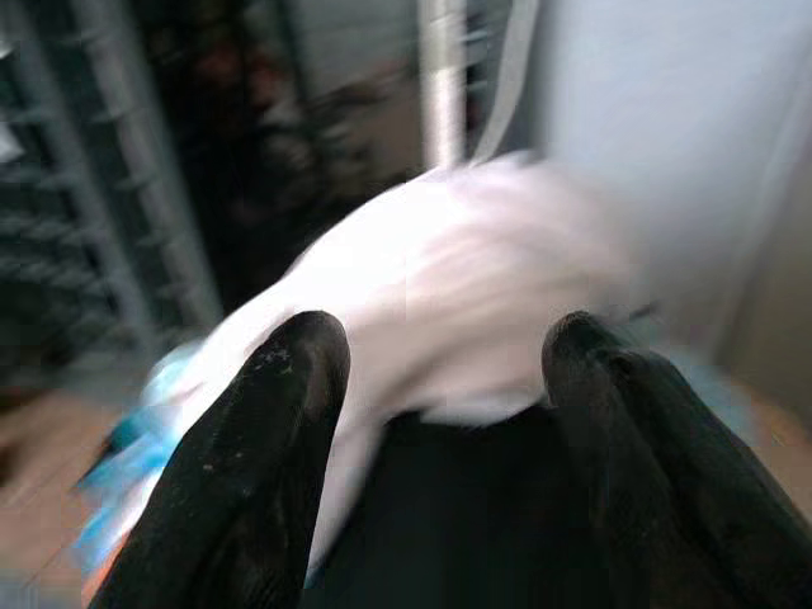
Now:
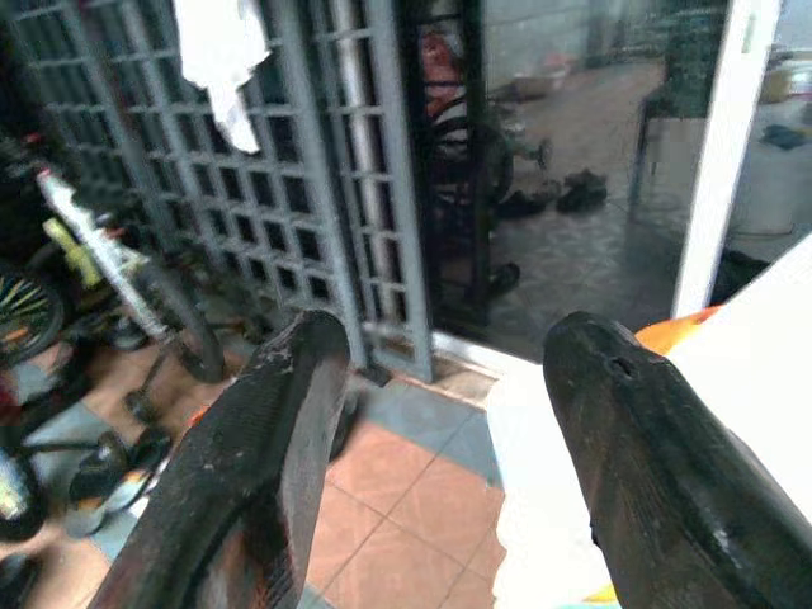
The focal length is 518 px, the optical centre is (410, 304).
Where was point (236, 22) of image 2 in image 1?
out of view
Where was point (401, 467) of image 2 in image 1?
hidden
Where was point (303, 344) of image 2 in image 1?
on the gripper
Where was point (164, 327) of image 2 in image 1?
out of view
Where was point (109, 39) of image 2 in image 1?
out of view
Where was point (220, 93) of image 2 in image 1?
out of view
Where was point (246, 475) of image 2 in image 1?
on the gripper
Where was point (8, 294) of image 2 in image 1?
out of view
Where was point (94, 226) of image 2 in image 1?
out of view
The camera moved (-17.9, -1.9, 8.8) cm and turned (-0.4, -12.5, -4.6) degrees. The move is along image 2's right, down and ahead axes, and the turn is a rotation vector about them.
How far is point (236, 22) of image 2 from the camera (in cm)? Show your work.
Match in image 1: out of view, so can't triangulate
Depth: about 97.3 cm
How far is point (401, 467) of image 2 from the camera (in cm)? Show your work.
Match in image 1: hidden, so can't triangulate
Depth: about 108.5 cm
